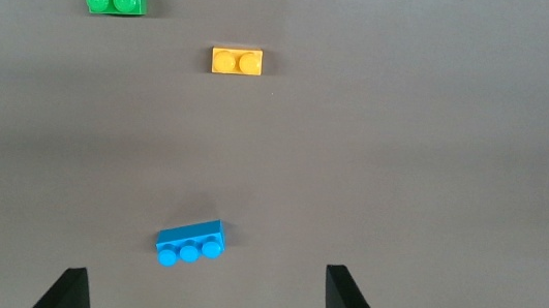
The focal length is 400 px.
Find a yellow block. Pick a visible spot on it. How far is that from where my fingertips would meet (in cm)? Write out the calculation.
Where the fingertips would meet: pixel (209, 273), depth: about 16.4 cm
Yellow block: pixel (233, 61), depth: about 50.5 cm
Ahead = object depth - fingertip depth = 50.5 - 16.4 = 34.1 cm
Right of the fingertips: about 0.8 cm
Down from the fingertips: about -13.9 cm
Total distance = sqrt(ahead^2 + right^2 + down^2) = sqrt(34.1^2 + 0.8^2 + (-13.9)^2) = 36.8 cm
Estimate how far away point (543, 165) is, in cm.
59.0
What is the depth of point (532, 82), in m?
0.558
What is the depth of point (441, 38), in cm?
53.9
